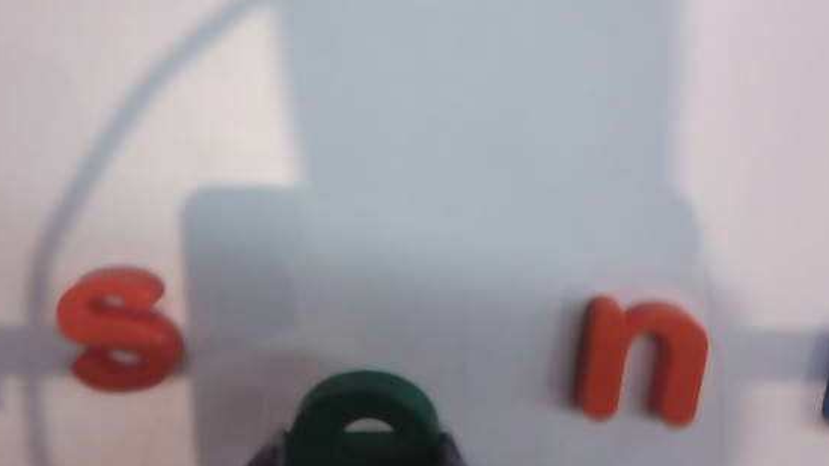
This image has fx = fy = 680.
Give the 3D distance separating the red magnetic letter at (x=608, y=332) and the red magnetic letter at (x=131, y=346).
I get 89 mm.
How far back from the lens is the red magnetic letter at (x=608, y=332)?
Roughly 127 mm.
